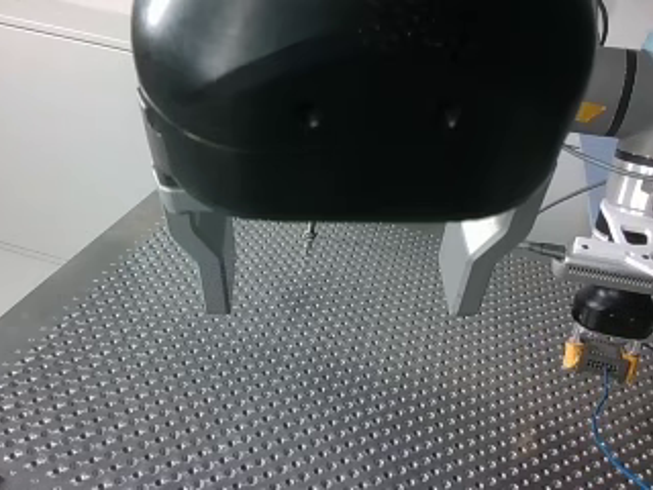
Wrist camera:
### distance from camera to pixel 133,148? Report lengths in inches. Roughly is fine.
64

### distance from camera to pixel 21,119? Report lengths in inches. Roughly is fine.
65

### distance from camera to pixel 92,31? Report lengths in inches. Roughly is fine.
60

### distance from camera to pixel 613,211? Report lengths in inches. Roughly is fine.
23

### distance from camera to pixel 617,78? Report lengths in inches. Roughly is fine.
22

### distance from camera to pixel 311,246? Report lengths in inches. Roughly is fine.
34

